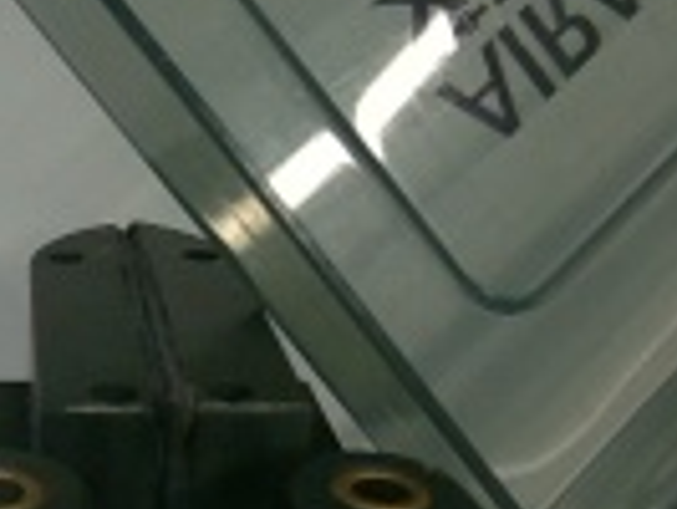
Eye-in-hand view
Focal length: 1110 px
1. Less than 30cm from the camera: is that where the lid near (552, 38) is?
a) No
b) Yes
b
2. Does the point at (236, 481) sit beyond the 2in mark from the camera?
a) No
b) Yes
b
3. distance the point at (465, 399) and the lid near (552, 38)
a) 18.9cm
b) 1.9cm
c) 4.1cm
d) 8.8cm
c
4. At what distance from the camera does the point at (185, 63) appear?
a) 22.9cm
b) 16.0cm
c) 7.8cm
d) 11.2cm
d
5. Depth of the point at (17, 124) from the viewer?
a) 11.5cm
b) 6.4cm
a
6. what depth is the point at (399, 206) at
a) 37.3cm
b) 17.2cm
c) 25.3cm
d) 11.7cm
d
